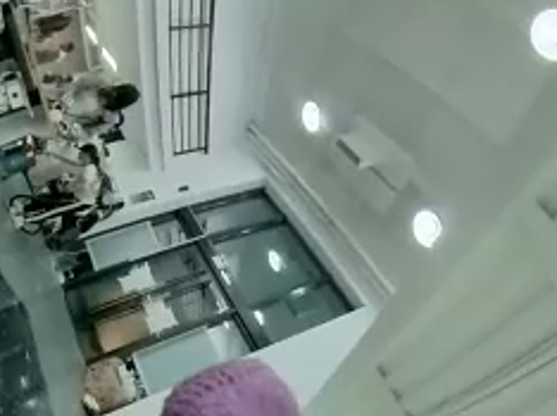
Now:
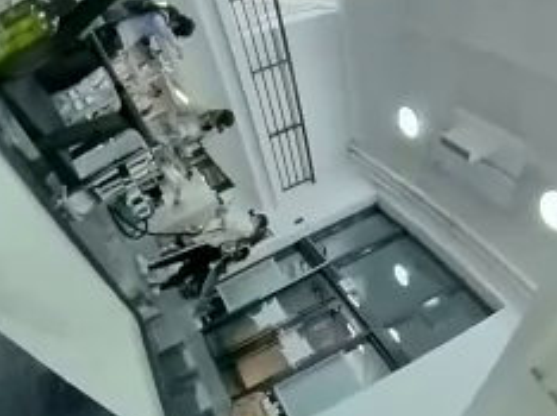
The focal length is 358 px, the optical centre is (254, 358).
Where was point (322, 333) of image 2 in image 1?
[189, 306]
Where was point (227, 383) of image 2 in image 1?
[83, 345]
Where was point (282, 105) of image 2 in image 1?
[192, 69]
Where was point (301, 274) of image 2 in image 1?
[176, 243]
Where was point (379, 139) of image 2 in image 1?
[280, 126]
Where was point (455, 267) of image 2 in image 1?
[326, 262]
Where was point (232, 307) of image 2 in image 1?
[98, 266]
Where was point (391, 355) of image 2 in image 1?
[252, 336]
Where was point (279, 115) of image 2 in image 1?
[187, 78]
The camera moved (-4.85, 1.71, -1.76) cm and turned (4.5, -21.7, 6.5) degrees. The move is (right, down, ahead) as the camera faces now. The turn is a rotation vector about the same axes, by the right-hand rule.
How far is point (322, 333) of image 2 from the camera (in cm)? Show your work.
Match in image 1: (189, 306)
Lens distortion: small
Without the rotation = (189, 306) rotated by (-4.5, 21.7, -6.5) degrees = (322, 335)
Disparity in y = 335 - 333 = 2 px, too small to triangulate
Depth by eye ≈ 551.3 cm
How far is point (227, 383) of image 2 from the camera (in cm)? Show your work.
Match in image 1: (83, 345)
Lens distortion: too large to triangulate
Depth by eye ≈ 541.8 cm
